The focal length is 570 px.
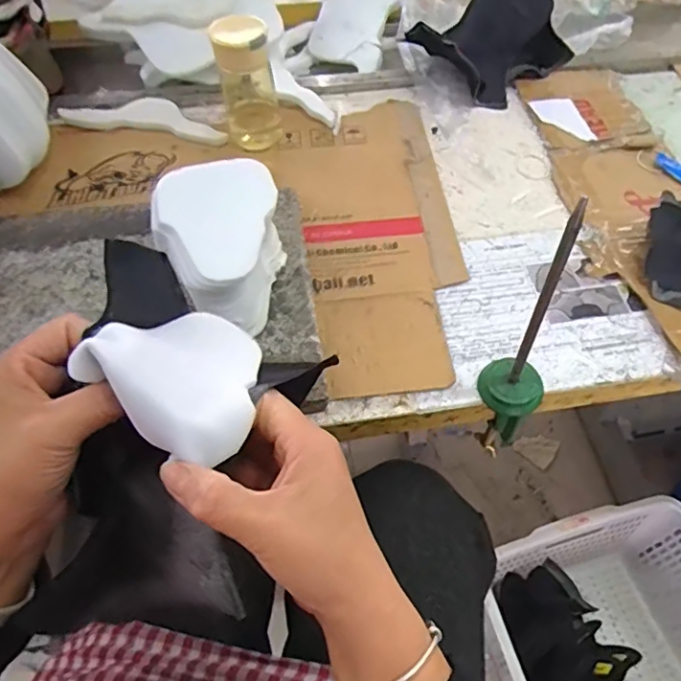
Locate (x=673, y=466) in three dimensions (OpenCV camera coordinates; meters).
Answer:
(0.785, 0.298, 1.294)

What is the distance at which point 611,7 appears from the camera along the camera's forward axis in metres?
0.957

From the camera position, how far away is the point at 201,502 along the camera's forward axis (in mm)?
264

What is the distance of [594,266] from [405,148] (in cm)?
29.8

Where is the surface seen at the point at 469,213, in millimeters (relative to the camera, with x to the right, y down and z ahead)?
(161, -158, 705)

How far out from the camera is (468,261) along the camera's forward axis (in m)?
0.650

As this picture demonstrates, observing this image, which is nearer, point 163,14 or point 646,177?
point 646,177

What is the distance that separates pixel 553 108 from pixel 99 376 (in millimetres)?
747

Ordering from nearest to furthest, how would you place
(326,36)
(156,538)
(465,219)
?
1. (156,538)
2. (465,219)
3. (326,36)

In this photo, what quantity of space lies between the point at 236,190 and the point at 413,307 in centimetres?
21.8

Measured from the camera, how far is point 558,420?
1.332 metres

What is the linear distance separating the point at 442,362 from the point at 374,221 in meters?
0.216

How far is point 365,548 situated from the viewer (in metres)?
0.279

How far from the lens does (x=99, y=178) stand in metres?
0.753

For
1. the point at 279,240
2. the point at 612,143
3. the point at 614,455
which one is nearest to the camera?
the point at 279,240

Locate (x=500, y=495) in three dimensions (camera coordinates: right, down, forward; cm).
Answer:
(35.9, 34.8, 124.8)

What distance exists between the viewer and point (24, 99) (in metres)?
0.730

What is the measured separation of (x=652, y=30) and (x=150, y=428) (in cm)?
115.9

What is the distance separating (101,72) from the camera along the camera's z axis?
3.213 feet

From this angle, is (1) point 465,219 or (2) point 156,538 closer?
(2) point 156,538

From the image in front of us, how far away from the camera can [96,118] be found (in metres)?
0.807

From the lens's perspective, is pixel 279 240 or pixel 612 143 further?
pixel 612 143

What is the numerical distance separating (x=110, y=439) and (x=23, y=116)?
0.619 metres
